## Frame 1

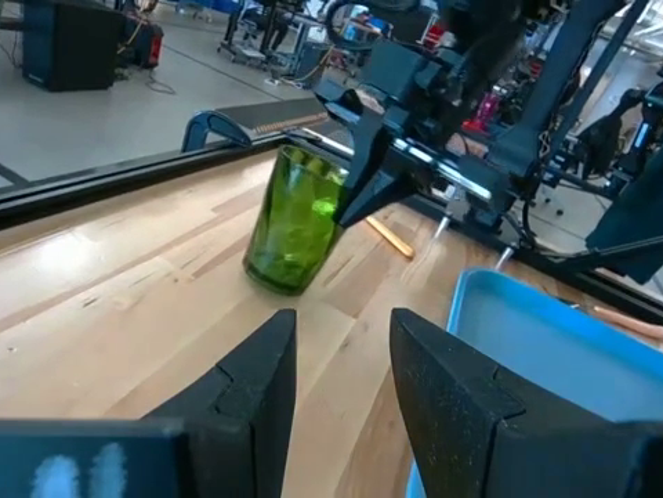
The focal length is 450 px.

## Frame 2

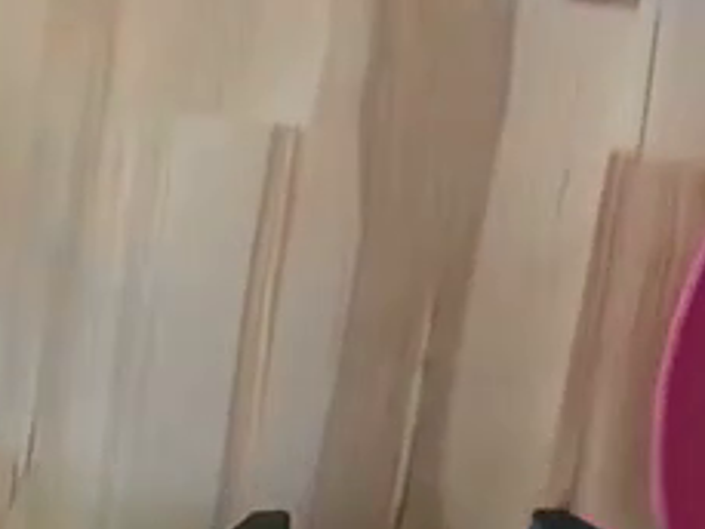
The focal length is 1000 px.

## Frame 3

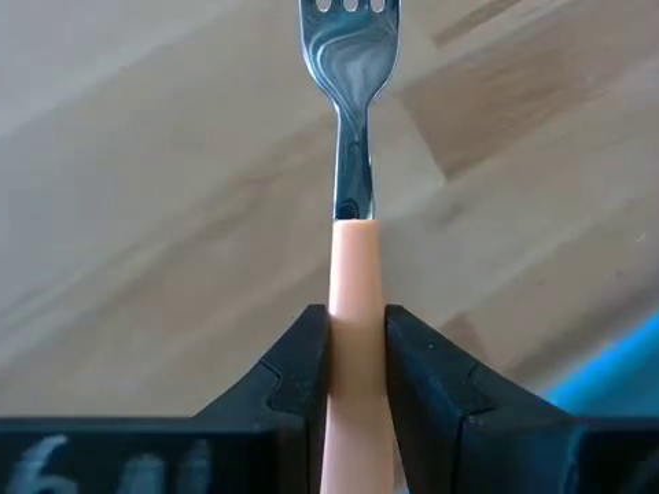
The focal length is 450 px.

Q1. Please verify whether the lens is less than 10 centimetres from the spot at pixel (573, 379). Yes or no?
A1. no

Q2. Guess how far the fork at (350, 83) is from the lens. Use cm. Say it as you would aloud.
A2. ten centimetres

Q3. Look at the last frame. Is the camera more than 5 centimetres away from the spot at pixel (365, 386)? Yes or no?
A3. yes

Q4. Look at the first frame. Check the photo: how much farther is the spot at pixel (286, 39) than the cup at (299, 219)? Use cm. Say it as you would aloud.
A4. five hundred eighty-seven centimetres

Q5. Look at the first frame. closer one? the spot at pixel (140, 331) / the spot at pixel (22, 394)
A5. the spot at pixel (22, 394)

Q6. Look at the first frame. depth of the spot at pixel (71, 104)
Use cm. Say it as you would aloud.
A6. two hundred ninety-two centimetres

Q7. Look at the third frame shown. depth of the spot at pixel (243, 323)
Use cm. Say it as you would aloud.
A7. fifteen centimetres

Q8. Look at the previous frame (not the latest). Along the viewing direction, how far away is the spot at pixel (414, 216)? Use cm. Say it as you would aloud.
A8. thirty centimetres

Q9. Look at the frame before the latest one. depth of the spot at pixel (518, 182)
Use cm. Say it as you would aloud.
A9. thirty centimetres

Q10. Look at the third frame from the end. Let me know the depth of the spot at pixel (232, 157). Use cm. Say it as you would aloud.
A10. sixty-six centimetres

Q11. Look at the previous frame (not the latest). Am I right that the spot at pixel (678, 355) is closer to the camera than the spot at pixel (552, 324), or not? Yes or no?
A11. yes

